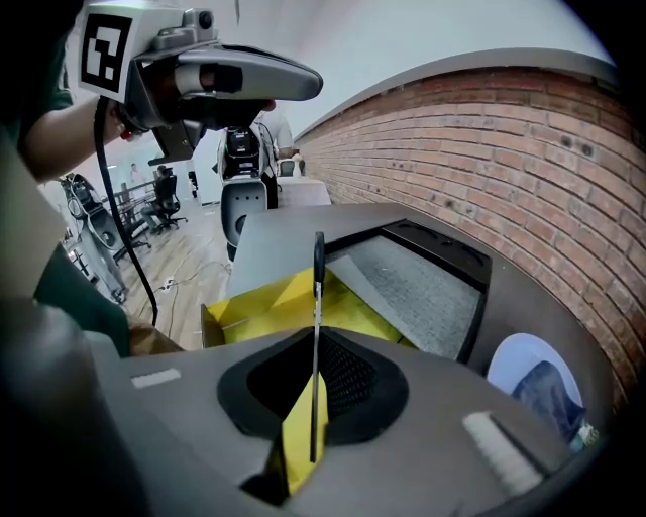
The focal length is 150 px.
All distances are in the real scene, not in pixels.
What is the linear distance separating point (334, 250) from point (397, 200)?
81.1cm

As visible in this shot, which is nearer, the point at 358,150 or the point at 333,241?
the point at 333,241

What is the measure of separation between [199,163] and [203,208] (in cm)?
124.4

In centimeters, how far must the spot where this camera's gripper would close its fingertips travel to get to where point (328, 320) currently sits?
9.6

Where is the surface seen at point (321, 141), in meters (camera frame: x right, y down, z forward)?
(0.027, -1.447, 1.743)

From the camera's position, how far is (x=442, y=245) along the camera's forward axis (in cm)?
22.8

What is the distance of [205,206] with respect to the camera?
3.649 metres

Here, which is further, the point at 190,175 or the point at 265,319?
the point at 190,175

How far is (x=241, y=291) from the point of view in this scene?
0.239m

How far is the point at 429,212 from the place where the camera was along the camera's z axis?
0.645 meters

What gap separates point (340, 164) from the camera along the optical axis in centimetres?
140.3

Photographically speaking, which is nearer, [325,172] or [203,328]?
[203,328]

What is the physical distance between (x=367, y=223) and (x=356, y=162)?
0.926m

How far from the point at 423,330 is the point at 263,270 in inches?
10.63

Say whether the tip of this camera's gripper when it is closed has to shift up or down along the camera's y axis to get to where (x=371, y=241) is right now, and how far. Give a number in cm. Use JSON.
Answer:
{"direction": "up", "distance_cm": 7.3}

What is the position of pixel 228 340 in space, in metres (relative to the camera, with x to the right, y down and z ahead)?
(-0.115, 0.111, 0.163)

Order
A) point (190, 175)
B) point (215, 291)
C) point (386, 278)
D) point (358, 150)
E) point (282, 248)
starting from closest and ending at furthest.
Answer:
1. point (386, 278)
2. point (282, 248)
3. point (358, 150)
4. point (215, 291)
5. point (190, 175)

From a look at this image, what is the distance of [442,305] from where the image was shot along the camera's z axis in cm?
14.1

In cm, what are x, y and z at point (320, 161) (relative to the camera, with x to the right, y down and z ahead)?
(1.4, -124.3, 189.2)

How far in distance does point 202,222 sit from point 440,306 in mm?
3535

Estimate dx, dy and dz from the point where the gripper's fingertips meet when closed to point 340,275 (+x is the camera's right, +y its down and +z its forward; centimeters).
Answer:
(3.3, -2.6, 7.7)

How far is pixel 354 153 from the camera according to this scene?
114.8 cm

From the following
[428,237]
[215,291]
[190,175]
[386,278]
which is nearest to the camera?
[386,278]

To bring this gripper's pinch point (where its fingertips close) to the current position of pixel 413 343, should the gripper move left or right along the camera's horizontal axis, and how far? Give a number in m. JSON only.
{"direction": "right", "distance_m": 0.089}

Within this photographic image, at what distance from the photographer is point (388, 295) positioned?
157 mm

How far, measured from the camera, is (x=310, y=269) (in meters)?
0.214

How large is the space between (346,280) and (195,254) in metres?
2.196
